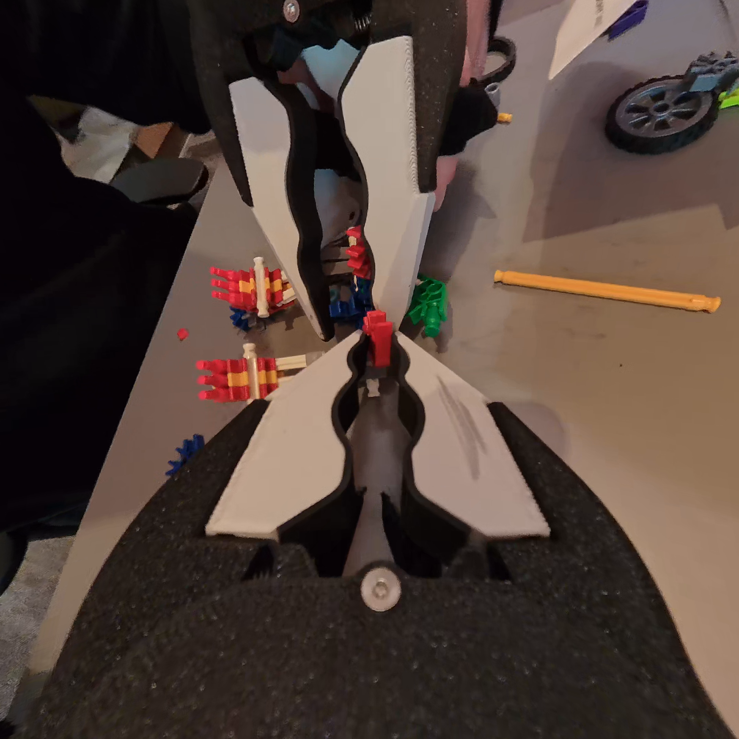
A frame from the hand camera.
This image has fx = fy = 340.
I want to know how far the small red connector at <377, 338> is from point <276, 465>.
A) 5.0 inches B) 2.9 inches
B

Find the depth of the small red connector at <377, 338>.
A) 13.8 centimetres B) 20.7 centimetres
A

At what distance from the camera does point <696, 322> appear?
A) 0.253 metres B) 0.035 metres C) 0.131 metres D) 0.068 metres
C

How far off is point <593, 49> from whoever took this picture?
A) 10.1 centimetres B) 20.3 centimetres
B

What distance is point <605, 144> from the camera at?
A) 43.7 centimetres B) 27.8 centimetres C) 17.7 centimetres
C

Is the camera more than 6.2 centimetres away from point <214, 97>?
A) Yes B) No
A

